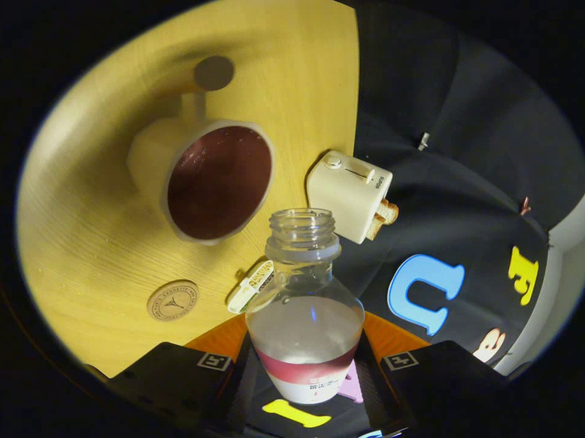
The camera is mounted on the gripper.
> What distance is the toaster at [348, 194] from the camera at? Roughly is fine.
0.36 meters
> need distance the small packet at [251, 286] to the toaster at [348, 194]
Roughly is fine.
0.29 meters
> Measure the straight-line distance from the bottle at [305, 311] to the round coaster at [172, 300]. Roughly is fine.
0.24 meters
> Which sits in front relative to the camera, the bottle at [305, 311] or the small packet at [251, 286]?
the bottle
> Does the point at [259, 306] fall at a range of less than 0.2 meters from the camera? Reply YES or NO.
YES
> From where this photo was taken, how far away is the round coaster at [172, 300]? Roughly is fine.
0.22 meters
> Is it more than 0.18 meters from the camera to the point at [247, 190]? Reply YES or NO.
NO
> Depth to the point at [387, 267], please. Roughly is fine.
0.62 meters
